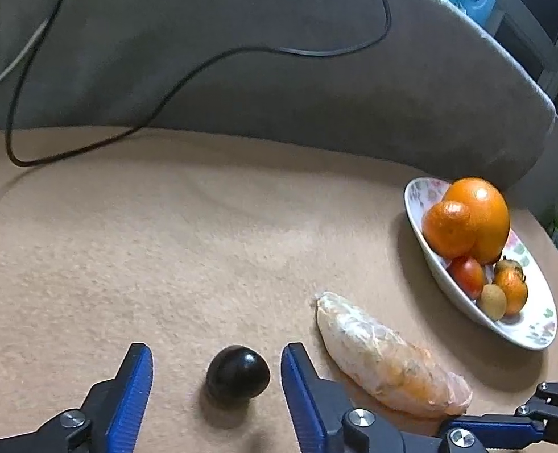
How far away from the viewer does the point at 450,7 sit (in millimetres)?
252

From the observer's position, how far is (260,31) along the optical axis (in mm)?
226

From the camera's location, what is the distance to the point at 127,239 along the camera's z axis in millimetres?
165

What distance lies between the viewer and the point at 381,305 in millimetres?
203

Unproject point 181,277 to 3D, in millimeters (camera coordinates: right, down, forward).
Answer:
(-47, 24, 162)

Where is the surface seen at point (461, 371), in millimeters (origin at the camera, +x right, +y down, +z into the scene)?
(120, 86, 188)

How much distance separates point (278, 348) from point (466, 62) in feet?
1.09

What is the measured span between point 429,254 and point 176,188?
164mm

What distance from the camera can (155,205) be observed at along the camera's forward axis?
190 mm

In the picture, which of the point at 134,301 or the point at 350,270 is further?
the point at 350,270

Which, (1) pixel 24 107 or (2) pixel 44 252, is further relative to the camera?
(1) pixel 24 107

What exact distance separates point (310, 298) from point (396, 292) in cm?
6.8

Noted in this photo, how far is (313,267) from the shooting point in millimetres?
202

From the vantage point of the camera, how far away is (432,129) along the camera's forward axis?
355mm

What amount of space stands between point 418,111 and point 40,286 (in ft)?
1.16

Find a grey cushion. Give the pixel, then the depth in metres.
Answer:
(168,26), 0.201 metres

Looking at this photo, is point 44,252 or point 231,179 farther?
point 231,179

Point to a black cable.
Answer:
(168, 95)

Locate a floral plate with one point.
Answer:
[530,333]

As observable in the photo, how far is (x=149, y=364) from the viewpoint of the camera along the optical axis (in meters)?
0.10

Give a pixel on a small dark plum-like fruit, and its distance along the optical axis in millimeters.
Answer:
(238, 375), 119 millimeters
